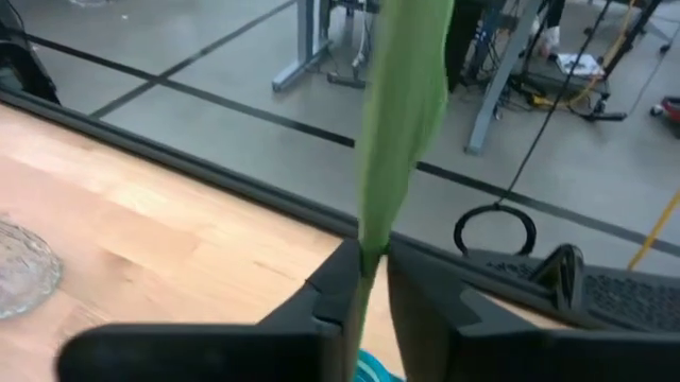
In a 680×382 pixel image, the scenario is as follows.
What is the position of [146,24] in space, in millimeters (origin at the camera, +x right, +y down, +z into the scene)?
(-1433, -1235, 2490)

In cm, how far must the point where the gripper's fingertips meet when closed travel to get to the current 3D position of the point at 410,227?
138.8

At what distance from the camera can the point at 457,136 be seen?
192.9 cm

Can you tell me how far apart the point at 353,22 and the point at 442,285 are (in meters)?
3.096

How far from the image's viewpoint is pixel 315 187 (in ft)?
5.074

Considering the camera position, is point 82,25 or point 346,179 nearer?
point 346,179

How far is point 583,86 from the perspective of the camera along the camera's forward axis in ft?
7.258

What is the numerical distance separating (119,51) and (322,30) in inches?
52.70

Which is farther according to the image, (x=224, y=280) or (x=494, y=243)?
(x=494, y=243)

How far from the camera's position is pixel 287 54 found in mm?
2352

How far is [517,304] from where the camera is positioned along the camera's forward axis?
323 mm

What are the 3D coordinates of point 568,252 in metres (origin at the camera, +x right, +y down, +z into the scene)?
(0.224, 0.058, 0.335)

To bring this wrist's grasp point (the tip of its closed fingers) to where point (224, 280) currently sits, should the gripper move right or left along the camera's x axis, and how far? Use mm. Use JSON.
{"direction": "left", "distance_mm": 118}

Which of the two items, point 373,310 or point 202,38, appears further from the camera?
point 202,38

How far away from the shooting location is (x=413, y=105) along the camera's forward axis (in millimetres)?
83

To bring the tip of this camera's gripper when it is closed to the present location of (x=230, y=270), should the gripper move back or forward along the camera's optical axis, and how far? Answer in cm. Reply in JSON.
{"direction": "forward", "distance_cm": 21.5}

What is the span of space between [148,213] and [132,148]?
3.98 inches

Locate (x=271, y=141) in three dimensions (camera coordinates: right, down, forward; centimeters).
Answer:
(-35.3, -26.0, 173.6)

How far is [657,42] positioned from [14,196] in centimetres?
444.0

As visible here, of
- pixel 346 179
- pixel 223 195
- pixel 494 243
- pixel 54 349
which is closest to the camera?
pixel 54 349

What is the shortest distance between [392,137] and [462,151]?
1.883 metres

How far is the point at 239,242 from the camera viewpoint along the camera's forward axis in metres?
0.346

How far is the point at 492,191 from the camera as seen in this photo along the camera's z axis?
1656 mm

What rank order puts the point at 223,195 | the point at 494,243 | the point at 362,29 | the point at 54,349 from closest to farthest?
the point at 54,349, the point at 223,195, the point at 494,243, the point at 362,29

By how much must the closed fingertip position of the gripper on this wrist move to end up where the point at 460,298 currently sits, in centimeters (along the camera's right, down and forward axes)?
(1.3, 0.2, -4.2)

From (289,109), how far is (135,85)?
36.02 inches

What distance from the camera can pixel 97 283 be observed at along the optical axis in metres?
0.303
